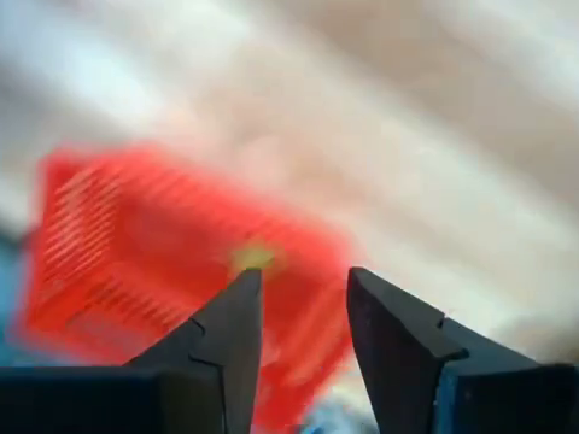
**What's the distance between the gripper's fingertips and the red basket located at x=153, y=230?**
The gap from the gripper tips to the red basket is around 0.14 m.

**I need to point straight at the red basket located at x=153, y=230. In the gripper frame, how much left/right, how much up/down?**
The sideways and vertical offset from the gripper's axis to the red basket located at x=153, y=230 is 0.08 m left and 0.03 m down.

